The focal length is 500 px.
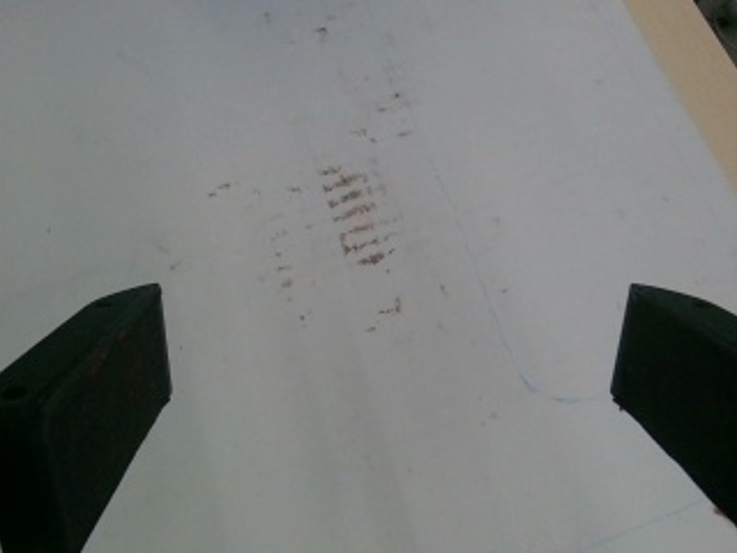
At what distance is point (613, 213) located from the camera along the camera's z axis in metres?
0.349

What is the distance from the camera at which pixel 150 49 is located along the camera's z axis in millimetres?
342

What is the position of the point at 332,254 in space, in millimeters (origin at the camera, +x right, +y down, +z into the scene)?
(-23, -14, 312)

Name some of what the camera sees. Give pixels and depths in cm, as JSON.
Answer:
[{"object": "bare white sheet", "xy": [316, 139], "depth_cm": 33.6}]

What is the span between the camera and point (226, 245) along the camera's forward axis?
12.02 inches

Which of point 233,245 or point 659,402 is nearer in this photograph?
point 659,402

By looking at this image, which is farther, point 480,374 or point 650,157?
point 650,157

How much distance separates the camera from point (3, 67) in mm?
325

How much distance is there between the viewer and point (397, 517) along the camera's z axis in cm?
27.1

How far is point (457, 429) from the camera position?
28.9cm

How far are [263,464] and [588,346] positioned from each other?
20.7cm

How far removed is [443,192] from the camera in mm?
336

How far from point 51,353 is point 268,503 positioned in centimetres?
22.6

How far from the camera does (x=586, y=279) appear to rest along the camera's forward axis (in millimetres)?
330

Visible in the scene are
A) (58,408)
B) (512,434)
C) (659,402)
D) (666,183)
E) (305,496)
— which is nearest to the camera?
(58,408)

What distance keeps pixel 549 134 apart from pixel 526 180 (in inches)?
1.72

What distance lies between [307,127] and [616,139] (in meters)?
0.222

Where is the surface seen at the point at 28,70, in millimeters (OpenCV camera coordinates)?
(-232, -141, 326)
